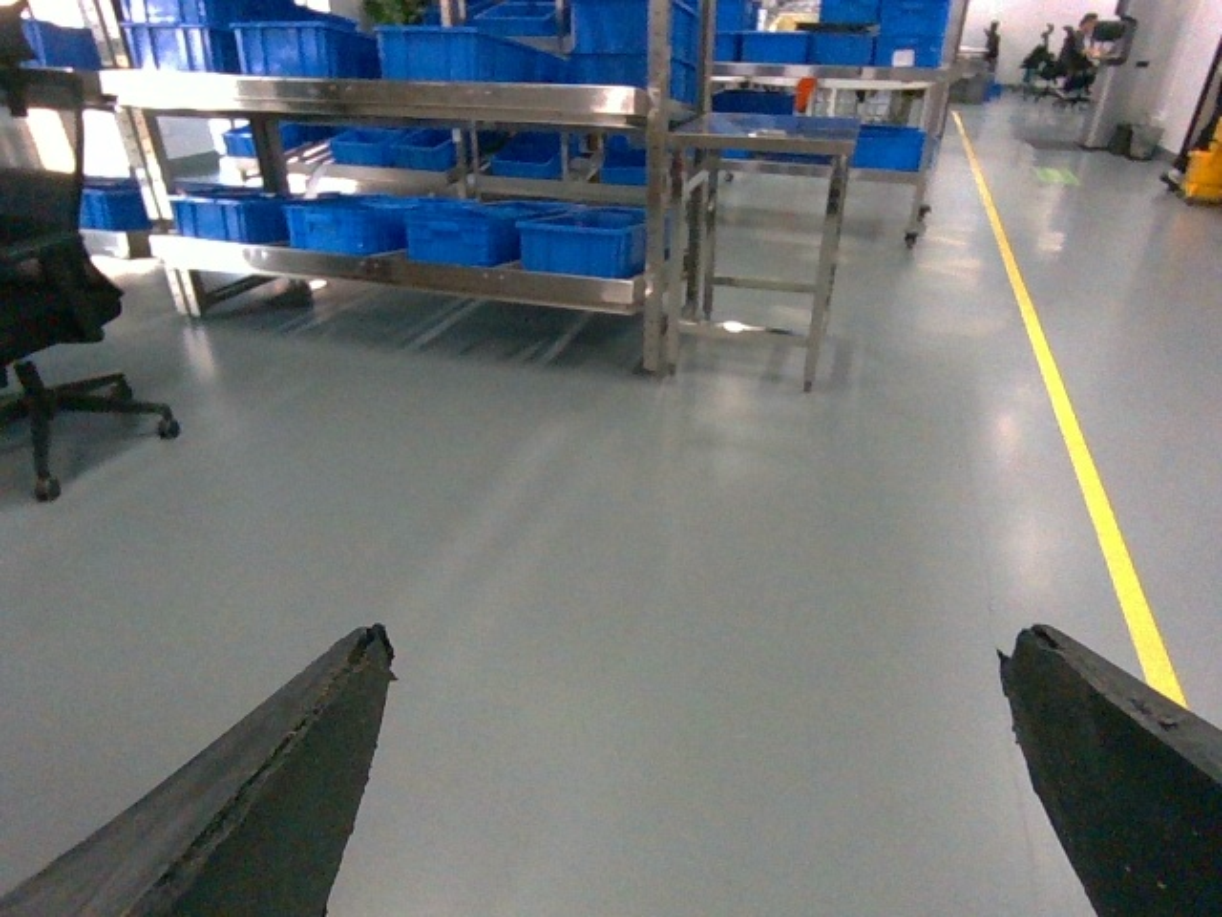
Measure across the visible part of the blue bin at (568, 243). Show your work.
True size ≈ 39.9 cm
Opposite edges: (522, 243), (646, 243)
Size in the image = 646 - 522 = 124 px
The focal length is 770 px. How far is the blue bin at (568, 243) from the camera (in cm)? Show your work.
Distance from the camera = focal length × true size / size in the image = 770 × 39.9 / 124 = 247.8 cm
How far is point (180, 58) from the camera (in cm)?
247.4
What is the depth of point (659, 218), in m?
2.340
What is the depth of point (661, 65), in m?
2.136
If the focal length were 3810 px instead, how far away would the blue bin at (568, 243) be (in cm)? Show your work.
Distance from the camera = focal length × true size / size in the image = 3810 × 39.9 / 124 = 1226.0 cm
